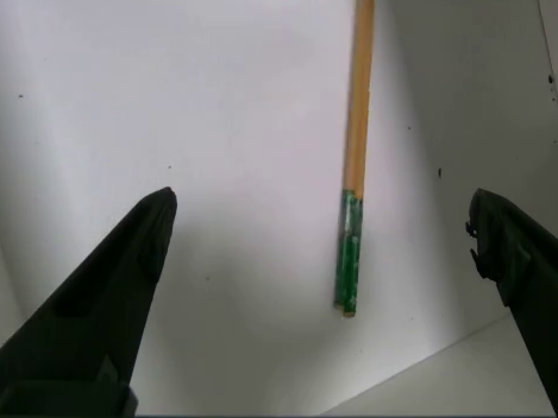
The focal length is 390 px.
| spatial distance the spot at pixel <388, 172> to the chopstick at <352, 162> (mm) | 24 |
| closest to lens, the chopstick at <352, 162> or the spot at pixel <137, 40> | spot at pixel <137, 40> |
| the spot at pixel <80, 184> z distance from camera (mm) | 188 |
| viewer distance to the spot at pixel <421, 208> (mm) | 233 |
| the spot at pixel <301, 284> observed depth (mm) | 215 |
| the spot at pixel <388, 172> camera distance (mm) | 227 |
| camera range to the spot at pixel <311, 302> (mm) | 216 |
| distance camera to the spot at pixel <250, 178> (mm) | 207 |
